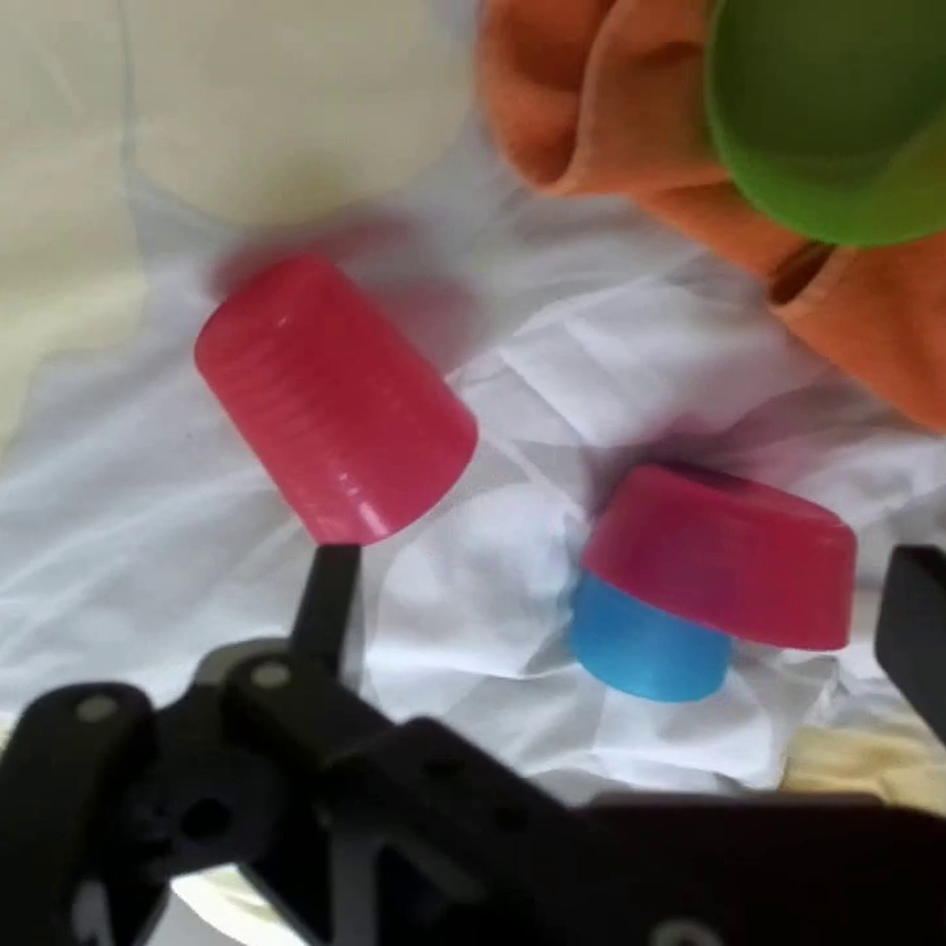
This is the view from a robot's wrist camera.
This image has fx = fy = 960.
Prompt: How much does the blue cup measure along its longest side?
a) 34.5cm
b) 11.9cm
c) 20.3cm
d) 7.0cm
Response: d

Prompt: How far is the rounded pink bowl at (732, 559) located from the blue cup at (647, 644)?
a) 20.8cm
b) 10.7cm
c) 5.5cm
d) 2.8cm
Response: c

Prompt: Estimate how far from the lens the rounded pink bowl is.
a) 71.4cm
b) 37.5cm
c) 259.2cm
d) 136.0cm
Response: b

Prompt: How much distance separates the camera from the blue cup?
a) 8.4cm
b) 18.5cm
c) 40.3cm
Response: c

